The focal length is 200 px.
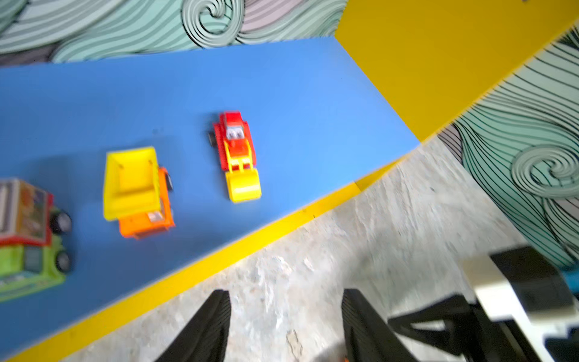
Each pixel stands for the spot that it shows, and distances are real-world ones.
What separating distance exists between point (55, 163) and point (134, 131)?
0.052 metres

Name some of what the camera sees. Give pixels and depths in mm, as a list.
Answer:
- yellow-and-orange dump truck (137, 191): 122 mm

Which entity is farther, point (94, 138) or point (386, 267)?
point (386, 267)

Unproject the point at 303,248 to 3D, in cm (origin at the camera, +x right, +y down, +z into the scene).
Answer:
(2.7, 9.1, 30.7)

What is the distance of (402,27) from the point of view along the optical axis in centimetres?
22.5

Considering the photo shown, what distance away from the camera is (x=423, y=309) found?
0.759 ft

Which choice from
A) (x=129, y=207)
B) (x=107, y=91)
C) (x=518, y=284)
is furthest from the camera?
(x=107, y=91)

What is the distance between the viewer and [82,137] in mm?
155

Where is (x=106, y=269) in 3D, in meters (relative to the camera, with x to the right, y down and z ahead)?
(-0.112, 0.049, 0.126)

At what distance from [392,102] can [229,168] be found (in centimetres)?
22.7

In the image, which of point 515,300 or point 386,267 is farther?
point 386,267

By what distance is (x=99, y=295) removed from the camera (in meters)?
0.120

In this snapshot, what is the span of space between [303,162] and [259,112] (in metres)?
0.067

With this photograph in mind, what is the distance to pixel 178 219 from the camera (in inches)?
5.83

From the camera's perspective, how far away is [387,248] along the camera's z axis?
34.1 cm

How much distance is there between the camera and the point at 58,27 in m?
0.280

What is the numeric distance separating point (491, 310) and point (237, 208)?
0.735 ft

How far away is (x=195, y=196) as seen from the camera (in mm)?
158
